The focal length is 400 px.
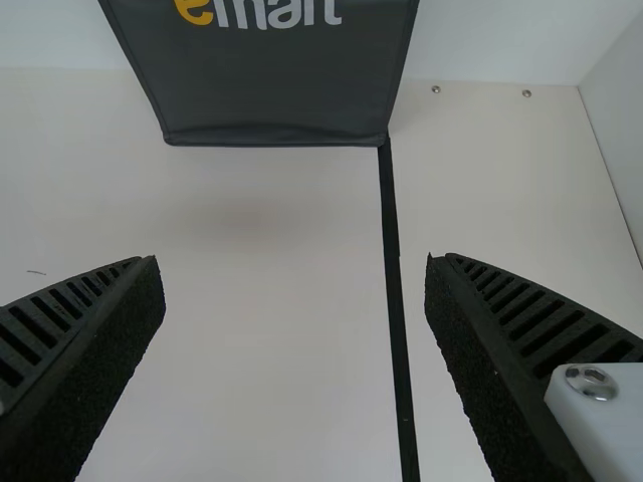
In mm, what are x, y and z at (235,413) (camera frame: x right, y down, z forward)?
(-86, 172, 391)

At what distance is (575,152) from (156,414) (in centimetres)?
62.4

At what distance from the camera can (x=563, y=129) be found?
57.1 cm

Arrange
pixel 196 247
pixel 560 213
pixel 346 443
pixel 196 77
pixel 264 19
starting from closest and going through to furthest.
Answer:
pixel 264 19 < pixel 346 443 < pixel 196 77 < pixel 196 247 < pixel 560 213

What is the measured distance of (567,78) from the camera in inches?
23.60

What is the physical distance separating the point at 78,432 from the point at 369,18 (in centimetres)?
38.9

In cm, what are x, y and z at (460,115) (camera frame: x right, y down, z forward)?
(20.1, -18.1, 57.0)

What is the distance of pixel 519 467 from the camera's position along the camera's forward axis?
6.5 centimetres

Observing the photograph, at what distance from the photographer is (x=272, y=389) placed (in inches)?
15.82

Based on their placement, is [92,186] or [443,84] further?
[443,84]

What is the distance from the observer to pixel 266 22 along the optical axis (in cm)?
35.5

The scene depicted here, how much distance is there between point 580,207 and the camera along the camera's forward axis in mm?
515

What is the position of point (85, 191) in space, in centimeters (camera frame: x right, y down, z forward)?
(-29.5, -6.2, 48.9)

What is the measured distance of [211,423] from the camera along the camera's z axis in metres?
0.386

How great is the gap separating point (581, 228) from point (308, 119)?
1.227 feet

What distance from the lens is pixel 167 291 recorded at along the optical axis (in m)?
0.439

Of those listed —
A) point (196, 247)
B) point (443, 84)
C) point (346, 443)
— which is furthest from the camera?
point (443, 84)

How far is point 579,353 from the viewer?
0.241 feet

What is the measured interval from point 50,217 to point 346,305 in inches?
14.58

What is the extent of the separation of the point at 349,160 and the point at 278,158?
0.093 meters

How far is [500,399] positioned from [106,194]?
52.2cm
